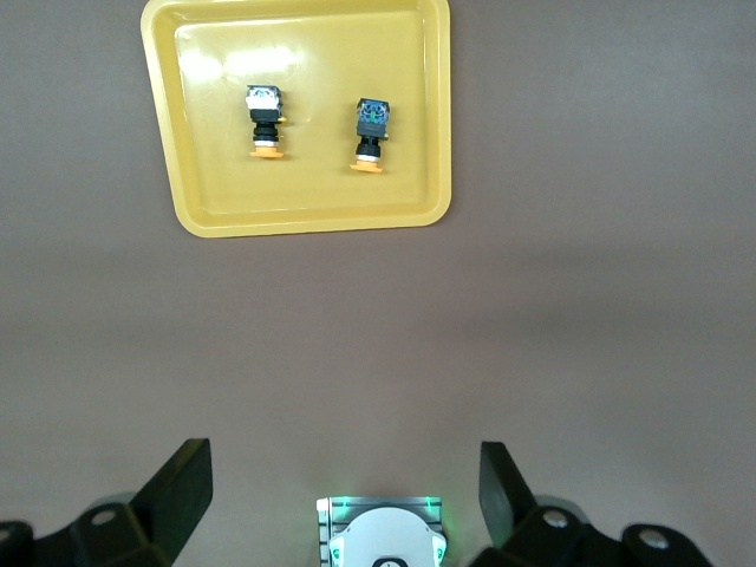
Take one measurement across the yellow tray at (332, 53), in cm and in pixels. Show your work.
True size ≈ 33.5 cm
Edges: (159, 119), (449, 113)
Size in pixels = √((449 − 159)² + (119 − 113)²) = 290 px
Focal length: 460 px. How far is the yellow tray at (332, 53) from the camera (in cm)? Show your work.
Depth = focal length × true size / size in pixels = 460 × 33.5 / 290 = 53.1 cm
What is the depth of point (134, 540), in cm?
9.9
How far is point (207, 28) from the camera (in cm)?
51.7
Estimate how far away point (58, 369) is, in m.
0.64
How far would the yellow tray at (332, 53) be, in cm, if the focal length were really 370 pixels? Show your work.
Depth = focal length × true size / size in pixels = 370 × 33.5 / 290 = 42.7 cm
